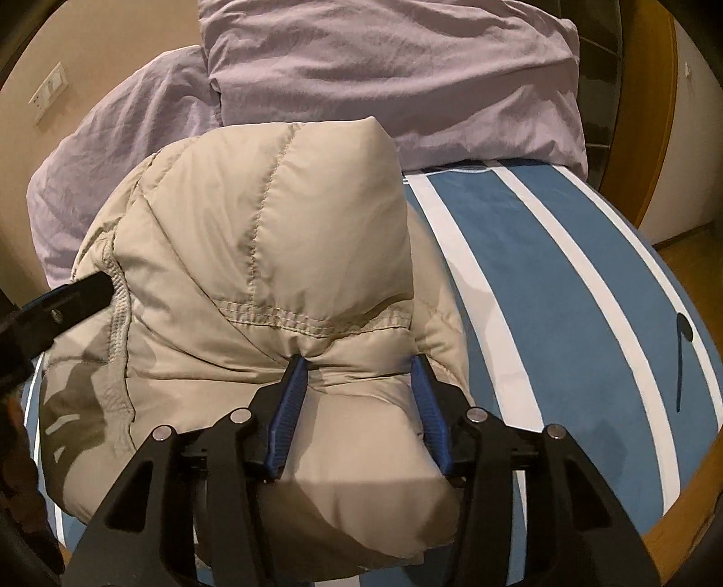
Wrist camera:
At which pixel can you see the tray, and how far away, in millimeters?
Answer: Not visible.
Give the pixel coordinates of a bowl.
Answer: Not in view.
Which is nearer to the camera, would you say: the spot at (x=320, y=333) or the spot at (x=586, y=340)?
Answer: spot at (x=320, y=333)
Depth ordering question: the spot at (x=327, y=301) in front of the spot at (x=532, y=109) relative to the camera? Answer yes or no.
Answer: Yes.
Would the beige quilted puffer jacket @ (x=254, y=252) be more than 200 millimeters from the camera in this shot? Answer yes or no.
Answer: No.
